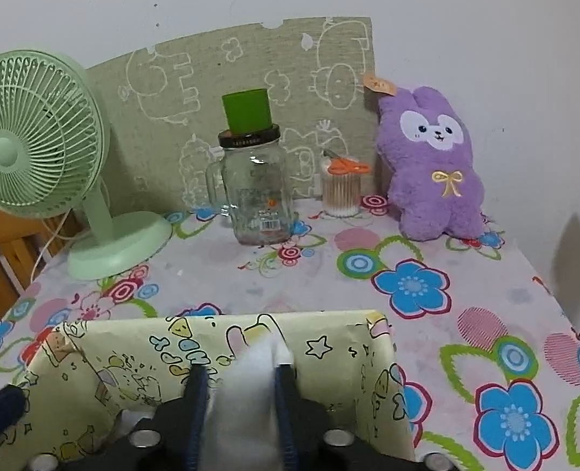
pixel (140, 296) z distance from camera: 35 centimeters
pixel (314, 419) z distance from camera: 8 centimeters
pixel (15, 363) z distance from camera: 26 centimeters
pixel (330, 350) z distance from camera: 16 centimeters
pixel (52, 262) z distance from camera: 45 centimeters
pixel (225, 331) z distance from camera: 16 centimeters
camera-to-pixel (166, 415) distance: 8 centimeters
